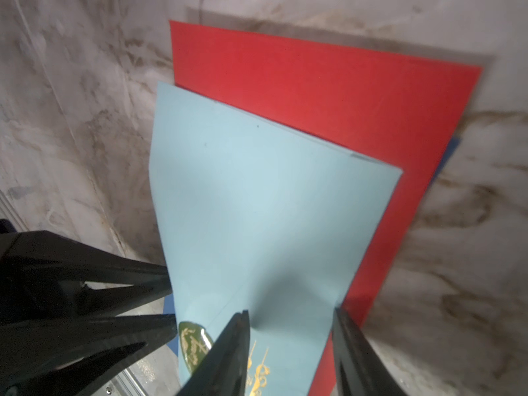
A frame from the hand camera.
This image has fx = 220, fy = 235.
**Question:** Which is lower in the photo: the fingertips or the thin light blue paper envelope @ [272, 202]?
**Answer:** the fingertips

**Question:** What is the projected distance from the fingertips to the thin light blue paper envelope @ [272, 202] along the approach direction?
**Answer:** 2.0 cm

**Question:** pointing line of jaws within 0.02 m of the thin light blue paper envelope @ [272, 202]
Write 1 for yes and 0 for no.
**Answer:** 0

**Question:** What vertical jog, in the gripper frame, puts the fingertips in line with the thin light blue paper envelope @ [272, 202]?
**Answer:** up: 4.4 cm

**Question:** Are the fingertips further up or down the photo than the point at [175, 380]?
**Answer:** up

